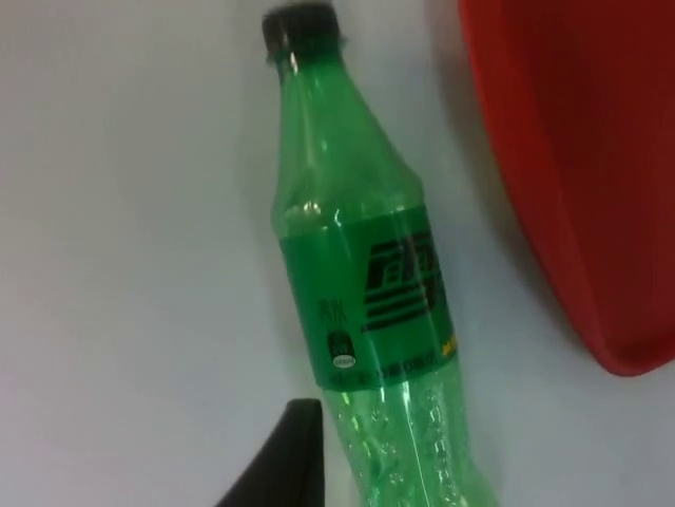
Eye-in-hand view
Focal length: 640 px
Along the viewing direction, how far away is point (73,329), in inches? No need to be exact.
Close to 10 inches.
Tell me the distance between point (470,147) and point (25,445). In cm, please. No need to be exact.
Just about 23 centimeters.
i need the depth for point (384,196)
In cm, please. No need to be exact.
That's 23 centimeters.
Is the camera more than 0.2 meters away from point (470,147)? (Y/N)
Y
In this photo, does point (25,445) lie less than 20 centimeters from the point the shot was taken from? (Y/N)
N
